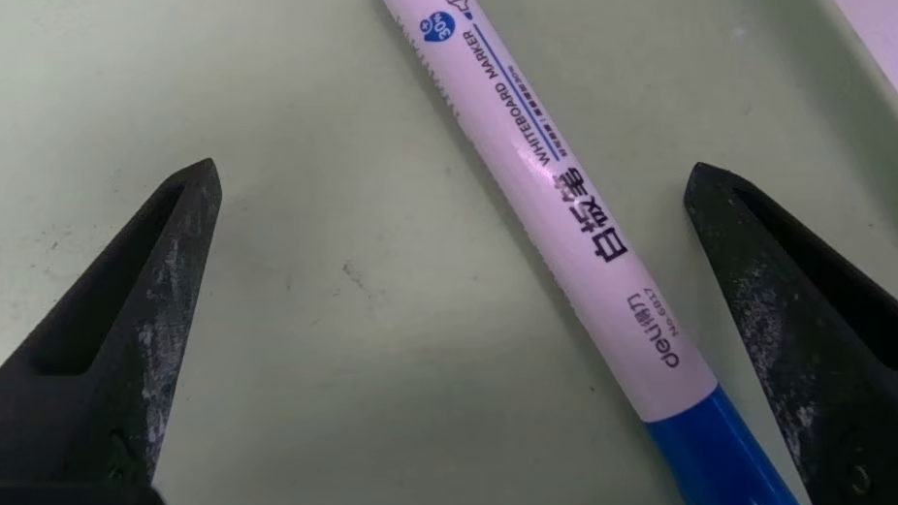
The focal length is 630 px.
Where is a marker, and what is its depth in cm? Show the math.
Position in the image: (538, 180)
Edge pixels: (551, 272), (619, 229)
Size in the image = sqrt((619 - 551)^2 + (272 - 229)^2) = 80 px
Real size ≈ 1.5 cm
Depth = focal length * real size / size in the image = 630 * 1.5 / 80 = 11.8 cm
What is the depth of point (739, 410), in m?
0.12
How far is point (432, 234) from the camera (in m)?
0.14
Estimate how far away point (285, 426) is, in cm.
13.2
